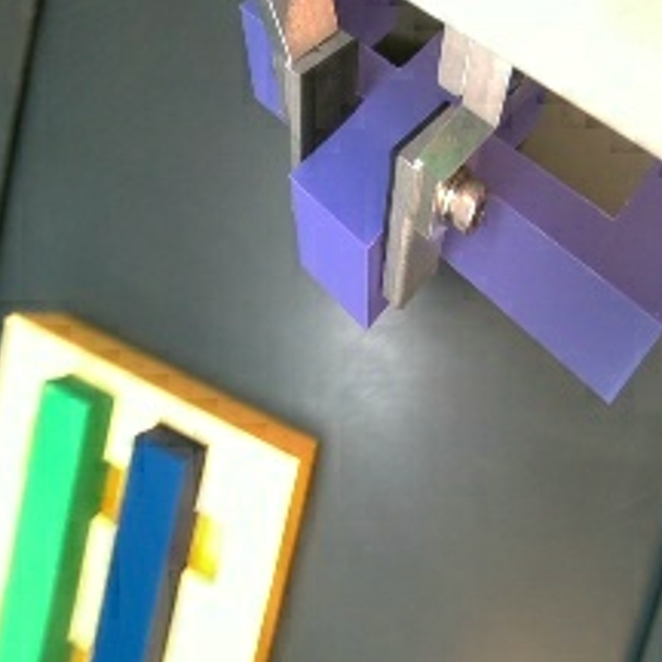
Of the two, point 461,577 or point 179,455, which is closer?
point 179,455

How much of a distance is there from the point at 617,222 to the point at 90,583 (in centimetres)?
35.9

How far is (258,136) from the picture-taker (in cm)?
35.7

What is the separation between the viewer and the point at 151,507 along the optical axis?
0.29 meters

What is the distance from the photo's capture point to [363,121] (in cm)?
15.7

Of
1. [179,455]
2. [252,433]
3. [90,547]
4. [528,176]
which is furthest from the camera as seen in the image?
[90,547]

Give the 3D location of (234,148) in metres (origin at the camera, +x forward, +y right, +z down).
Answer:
(0.362, -0.073, -0.103)

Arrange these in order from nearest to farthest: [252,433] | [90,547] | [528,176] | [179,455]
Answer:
[528,176] → [179,455] → [252,433] → [90,547]

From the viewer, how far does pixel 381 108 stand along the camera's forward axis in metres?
0.16

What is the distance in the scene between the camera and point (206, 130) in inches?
14.43

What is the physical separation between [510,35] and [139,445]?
10.99 inches

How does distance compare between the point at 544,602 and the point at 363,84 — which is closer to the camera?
the point at 363,84

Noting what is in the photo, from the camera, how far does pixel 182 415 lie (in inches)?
12.48

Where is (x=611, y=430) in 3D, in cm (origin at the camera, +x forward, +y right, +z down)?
(30.7, 18.1, 4.8)

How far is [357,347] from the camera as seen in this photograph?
1.129 ft

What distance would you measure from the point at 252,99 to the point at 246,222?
0.07 metres

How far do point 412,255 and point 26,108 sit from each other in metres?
0.41

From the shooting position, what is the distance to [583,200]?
5.51 inches

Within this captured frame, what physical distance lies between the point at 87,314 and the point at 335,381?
8.40 inches

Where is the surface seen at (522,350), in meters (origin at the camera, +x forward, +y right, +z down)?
(0.318, 0.127, 0.010)

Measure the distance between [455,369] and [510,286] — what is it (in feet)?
0.59

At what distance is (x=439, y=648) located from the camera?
0.34 meters

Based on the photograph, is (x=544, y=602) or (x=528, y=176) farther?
(x=544, y=602)
